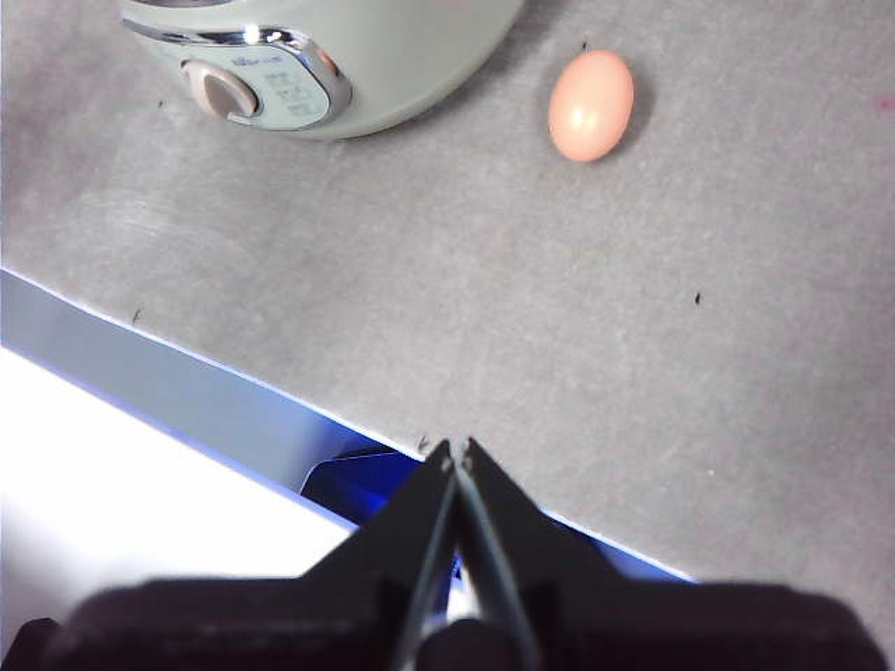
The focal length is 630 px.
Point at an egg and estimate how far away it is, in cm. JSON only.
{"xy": [590, 105], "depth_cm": 32.1}
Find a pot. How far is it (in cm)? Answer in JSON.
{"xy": [337, 63], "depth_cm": 31.1}
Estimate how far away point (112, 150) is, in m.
0.459
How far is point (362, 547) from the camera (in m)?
0.086
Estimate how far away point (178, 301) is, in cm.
41.2
